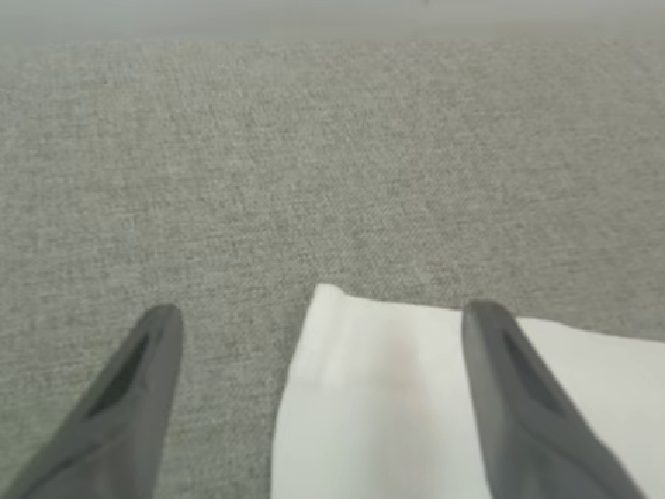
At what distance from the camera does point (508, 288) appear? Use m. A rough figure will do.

0.14m

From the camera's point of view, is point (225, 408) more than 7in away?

nope

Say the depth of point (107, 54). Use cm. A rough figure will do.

16cm

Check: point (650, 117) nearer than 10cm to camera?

nope

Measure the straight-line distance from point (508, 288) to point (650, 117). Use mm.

83mm

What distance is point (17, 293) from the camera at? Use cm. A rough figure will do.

12cm

